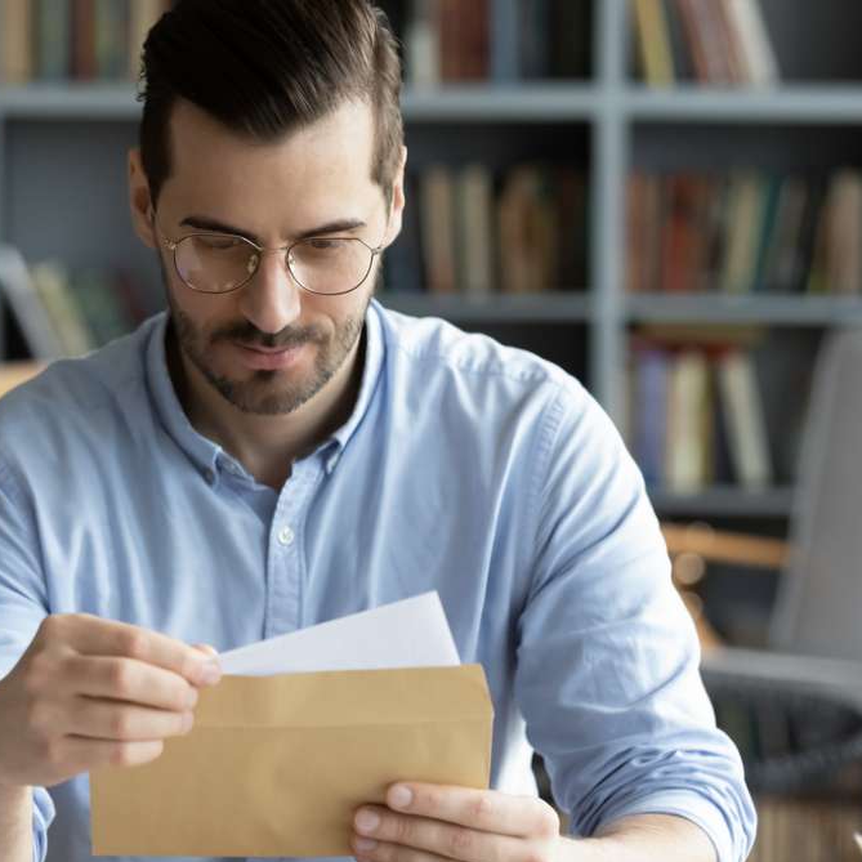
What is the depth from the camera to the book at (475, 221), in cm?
383.8
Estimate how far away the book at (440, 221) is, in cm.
383.8
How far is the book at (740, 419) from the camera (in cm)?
380.9
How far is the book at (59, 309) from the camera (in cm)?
382.2
